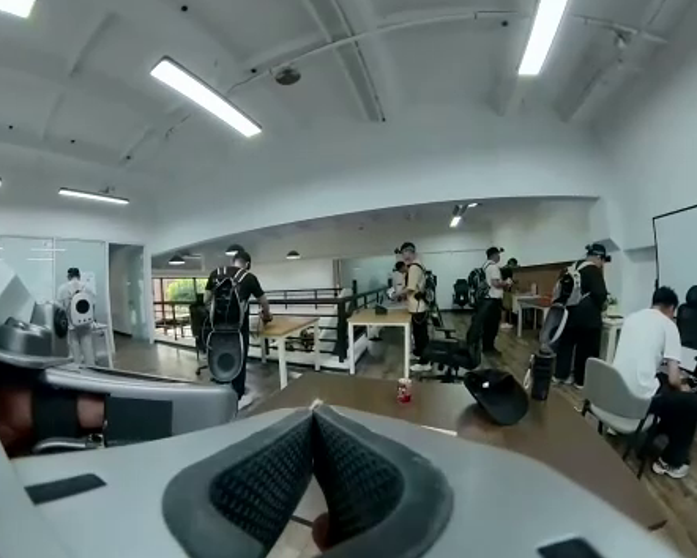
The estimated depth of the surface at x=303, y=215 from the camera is 3.2m.
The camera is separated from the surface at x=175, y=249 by 4.0m.
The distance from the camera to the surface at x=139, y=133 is 2.3m.
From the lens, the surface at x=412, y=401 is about 0.9m away.
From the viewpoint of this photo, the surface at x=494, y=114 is 2.5m away.
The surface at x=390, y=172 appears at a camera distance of 2.9m.
